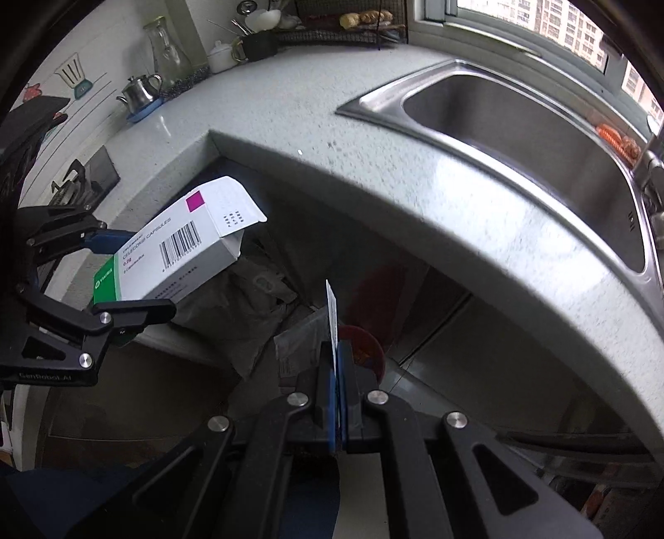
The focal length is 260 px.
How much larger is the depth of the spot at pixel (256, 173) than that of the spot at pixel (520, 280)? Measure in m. 0.151 meters.
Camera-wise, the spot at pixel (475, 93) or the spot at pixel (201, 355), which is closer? The spot at pixel (475, 93).
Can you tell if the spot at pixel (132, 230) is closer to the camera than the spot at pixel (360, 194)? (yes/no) No.
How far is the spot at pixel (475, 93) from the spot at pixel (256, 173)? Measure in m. 0.448 meters.
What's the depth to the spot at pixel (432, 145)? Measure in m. 0.191 meters.
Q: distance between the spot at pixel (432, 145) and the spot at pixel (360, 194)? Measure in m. 0.088 meters.
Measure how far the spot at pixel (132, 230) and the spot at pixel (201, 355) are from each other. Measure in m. 0.431 meters.
